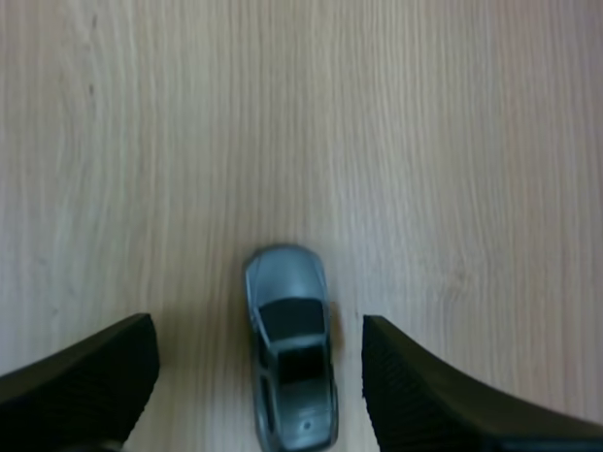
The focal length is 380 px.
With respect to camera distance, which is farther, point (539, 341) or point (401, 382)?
point (539, 341)

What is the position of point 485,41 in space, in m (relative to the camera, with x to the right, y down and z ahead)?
(0.067, -0.068, 0.137)

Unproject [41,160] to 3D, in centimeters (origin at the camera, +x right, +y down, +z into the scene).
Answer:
(-7.6, -1.9, 10.9)

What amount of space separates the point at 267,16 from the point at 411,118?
0.059 m

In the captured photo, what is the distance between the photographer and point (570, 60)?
0.144 m

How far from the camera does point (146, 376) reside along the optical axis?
0.339 ft

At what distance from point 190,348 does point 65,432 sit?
0.046 meters

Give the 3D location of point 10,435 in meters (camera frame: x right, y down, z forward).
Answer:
(-0.048, 0.035, 0.062)

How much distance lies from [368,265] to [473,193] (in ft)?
0.153

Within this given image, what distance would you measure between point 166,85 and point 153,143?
0.018m

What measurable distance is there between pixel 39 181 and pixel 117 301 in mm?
41

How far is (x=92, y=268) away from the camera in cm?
11.2

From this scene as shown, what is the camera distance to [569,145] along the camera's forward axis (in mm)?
143

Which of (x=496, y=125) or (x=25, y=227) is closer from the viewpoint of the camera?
(x=25, y=227)

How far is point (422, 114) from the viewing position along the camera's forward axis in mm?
132

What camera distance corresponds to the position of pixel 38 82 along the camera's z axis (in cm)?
10.8

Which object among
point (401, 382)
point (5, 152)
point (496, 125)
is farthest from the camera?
point (496, 125)

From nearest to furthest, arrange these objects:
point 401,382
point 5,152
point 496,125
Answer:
point 401,382
point 5,152
point 496,125

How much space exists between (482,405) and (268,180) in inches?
3.36

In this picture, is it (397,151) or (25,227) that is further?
(397,151)

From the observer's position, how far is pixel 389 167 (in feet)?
0.423

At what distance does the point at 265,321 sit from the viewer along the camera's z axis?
0.107 metres

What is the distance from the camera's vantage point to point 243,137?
12.1 centimetres
